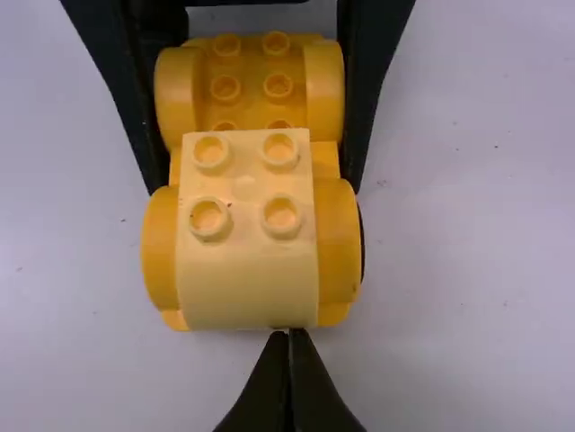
Input: What depth does the camera see the point at 545,331 at? No need to be exact. Say it as you would aloud.
Output: Eleven centimetres
Input: Compute the norm of the vector from the point at 545,331 to the point at 401,246. No need to be exact. Say it as you would aloud.
Output: Five centimetres
Input: How do the point at 446,250 and the point at 446,88 compare, which is closer to the camera?
Output: The point at 446,250
Input: Along the viewing direction, how far away is the point at 492,418? No need to be exact. Say it as you would aloud.
Output: Ten centimetres
